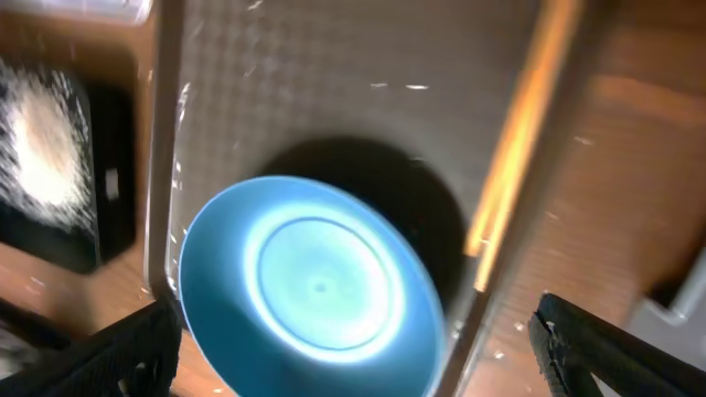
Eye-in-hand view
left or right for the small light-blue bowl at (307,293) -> left
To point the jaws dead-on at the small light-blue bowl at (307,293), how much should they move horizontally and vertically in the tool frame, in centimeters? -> 3.7 to the left; 12.8 down
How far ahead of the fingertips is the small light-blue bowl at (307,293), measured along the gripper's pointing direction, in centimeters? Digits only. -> 16.7
